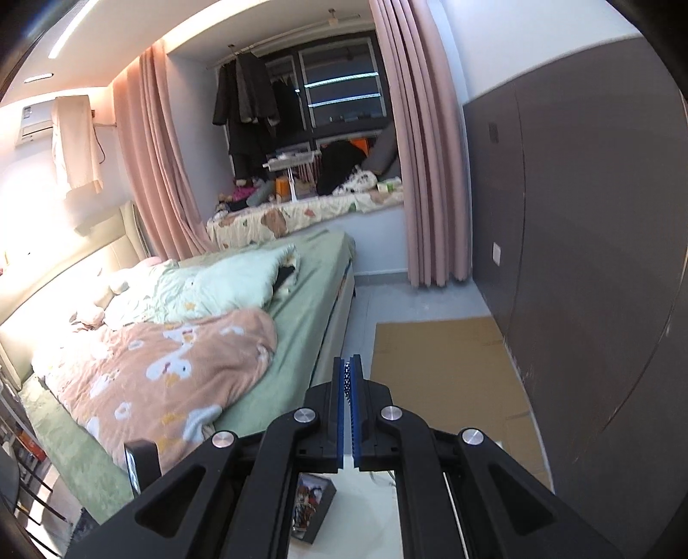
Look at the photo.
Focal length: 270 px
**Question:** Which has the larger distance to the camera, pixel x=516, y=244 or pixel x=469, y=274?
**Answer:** pixel x=469, y=274

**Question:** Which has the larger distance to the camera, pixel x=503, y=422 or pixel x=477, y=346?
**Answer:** pixel x=477, y=346

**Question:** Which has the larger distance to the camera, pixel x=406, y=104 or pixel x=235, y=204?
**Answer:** pixel x=235, y=204

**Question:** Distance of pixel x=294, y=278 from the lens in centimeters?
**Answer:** 109.0 cm

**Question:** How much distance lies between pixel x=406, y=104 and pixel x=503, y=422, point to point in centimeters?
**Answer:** 160.4 cm

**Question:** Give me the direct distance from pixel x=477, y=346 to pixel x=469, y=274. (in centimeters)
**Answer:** 72.9 cm

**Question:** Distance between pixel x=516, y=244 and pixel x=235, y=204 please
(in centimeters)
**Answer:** 219.9 cm

